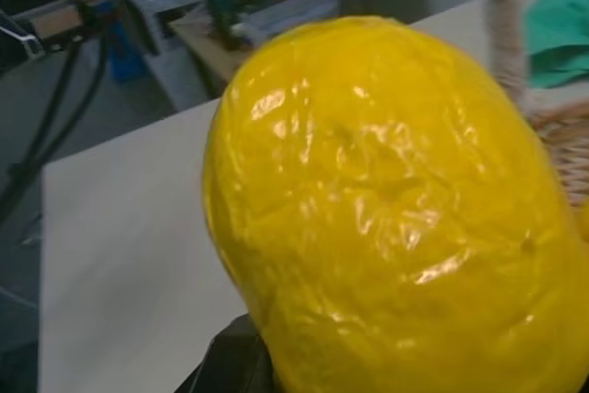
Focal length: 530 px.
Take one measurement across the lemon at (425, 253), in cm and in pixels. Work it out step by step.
Actual size ≈ 4.3 cm
Opposite edges: (256, 327), (562, 194)
Size in pixels = √((562 - 256)² + (327 - 194)²) = 334 px
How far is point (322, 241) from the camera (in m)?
0.062
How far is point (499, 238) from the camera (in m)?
0.061
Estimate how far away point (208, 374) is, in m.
0.067
